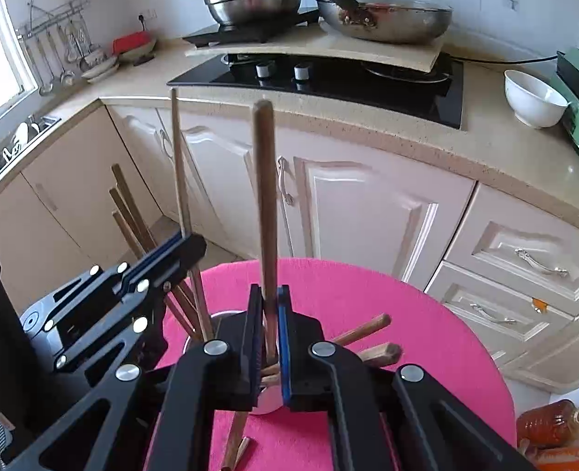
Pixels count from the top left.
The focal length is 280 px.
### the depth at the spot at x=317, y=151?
52.4 centimeters.

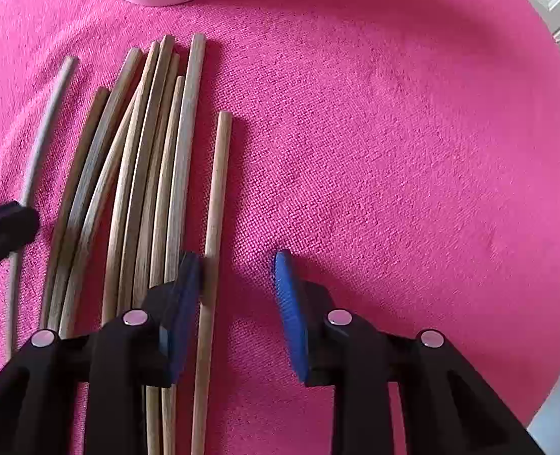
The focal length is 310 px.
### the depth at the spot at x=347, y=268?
13.1 centimeters.

